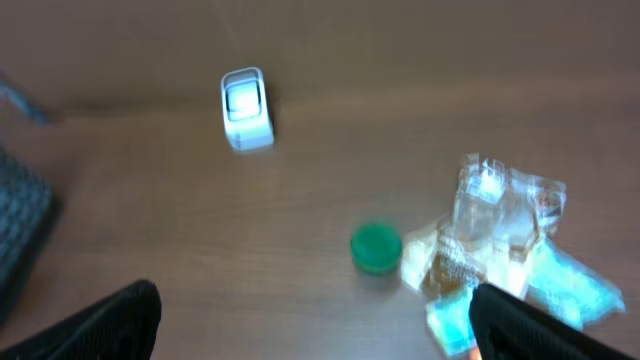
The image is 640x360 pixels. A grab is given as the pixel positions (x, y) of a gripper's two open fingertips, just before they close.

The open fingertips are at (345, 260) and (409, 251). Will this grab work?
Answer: Yes

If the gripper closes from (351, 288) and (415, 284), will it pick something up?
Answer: No

